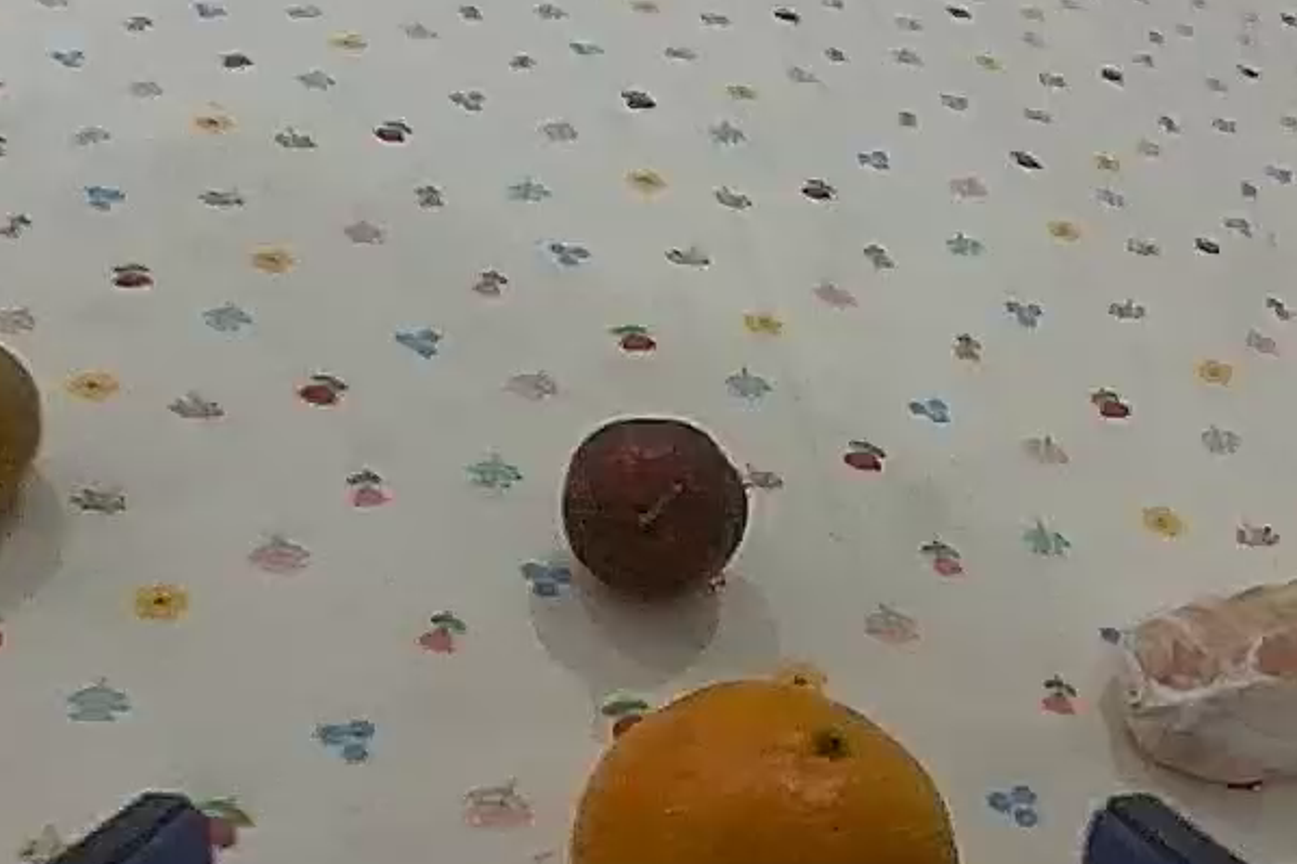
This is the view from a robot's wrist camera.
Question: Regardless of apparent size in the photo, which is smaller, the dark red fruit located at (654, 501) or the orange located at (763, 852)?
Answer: the dark red fruit

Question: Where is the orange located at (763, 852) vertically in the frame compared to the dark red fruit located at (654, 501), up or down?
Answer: down

